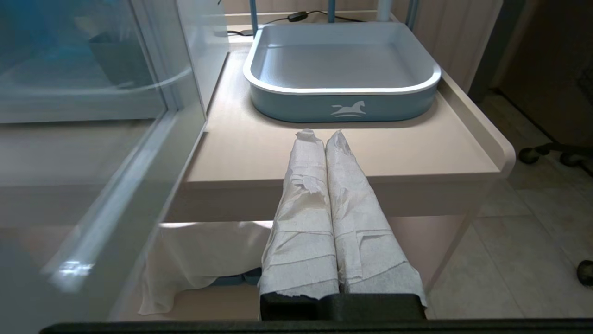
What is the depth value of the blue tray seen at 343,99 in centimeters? Roughly 47.6 cm from the viewpoint.
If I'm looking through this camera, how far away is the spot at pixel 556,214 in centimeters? Looks like 143.6 cm.
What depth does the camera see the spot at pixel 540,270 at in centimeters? Maybe 124.4 cm.
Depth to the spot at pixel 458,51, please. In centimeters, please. Around 99.5 cm.
